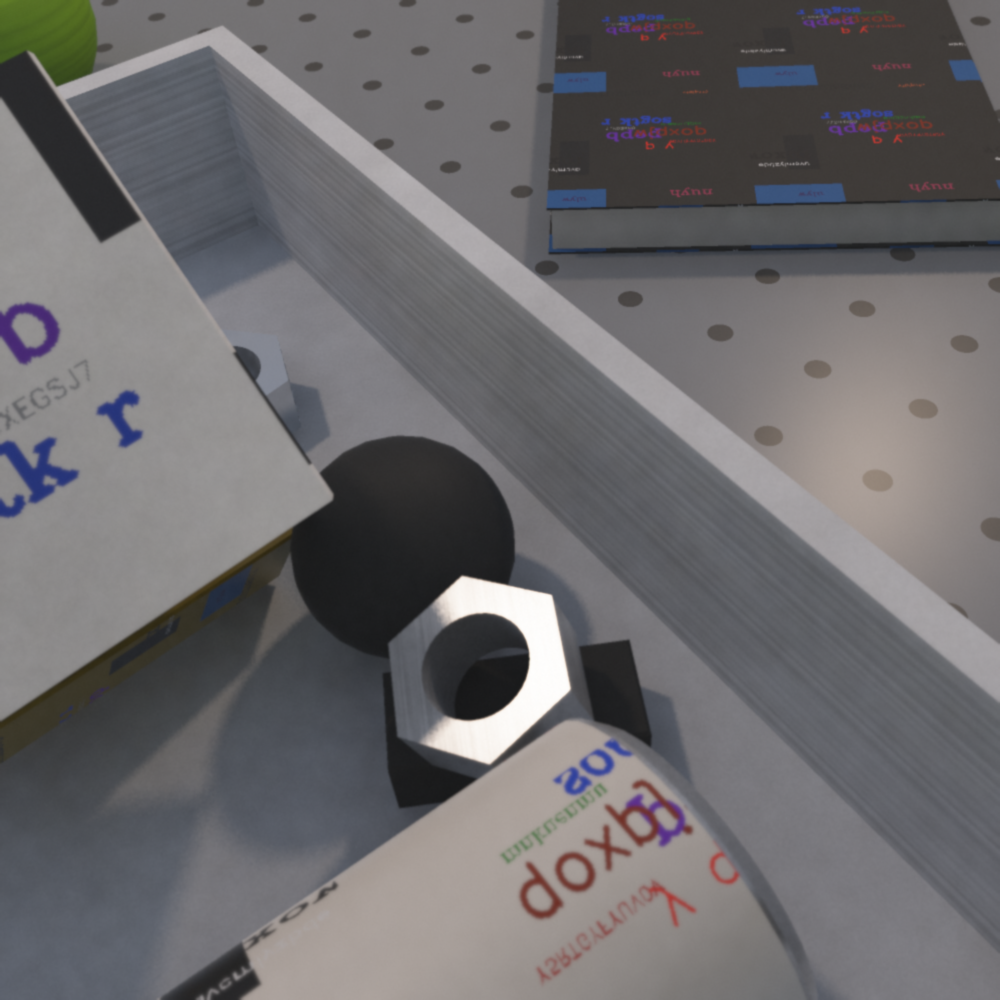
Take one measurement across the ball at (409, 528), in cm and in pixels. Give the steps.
Physical span ≈ 5.4 cm
Opposite edges: (301, 595), (491, 478)
Span in the image = √((491 − 301)² + (595 − 478)²) = 223 px
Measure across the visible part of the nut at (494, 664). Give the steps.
Physical span ≈ 4.3 cm
Opposite edges: (396, 715), (571, 626)
Span in the image = √((571 − 396)² + (715 − 626)²) = 196 px
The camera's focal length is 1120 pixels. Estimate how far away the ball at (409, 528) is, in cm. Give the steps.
Distance = focal length × physical span / span in the image = 1120 × 5.4 / 223 = 27.1 cm
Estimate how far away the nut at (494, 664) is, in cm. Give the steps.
Distance = focal length × physical span / span in the image = 1120 × 4.3 / 196 = 24.6 cm
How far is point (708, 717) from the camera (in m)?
0.279
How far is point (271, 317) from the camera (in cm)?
39.3
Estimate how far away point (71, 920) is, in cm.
25.6
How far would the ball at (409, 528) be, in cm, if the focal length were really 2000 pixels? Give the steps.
Distance = focal length × physical span / span in the image = 2000 × 5.4 / 223 = 48.4 cm
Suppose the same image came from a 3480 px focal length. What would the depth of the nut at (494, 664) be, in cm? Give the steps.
Distance = focal length × physical span / span in the image = 3480 × 4.3 / 196 = 76.3 cm
